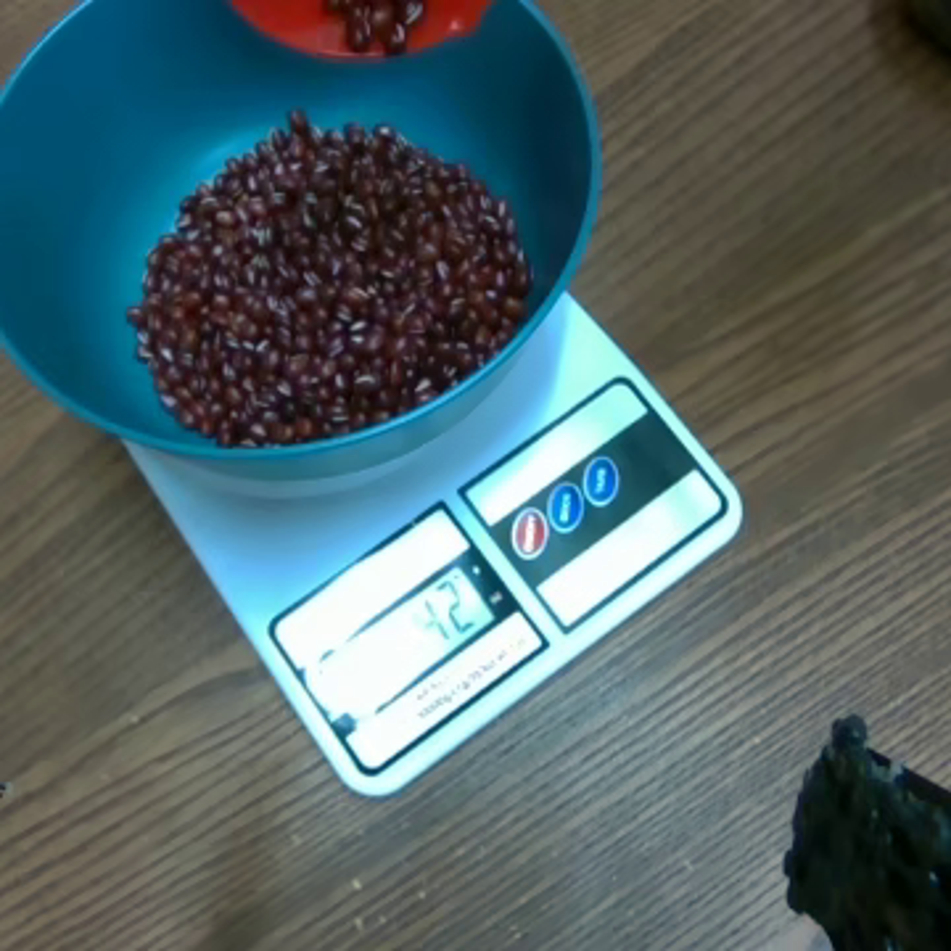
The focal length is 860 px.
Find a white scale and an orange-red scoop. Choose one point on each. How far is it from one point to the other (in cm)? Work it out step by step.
White scale: at (421, 582), depth ≈ 26.6 cm
Orange-red scoop: at (310, 38), depth ≈ 22.2 cm
Offset across the image ≈ 14.9 cm
Depth offset = 26.6 - 22.2 = 4.4 cm
Total distance = sqrt(offset across the image^2 + depth offset^2) = sqrt(14.9^2 + 4.4^2) = 15.5 cm
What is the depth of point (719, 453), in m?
0.293
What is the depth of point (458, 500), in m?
0.272
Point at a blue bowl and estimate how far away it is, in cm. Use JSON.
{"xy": [151, 88], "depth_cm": 27.2}
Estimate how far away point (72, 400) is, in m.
0.204
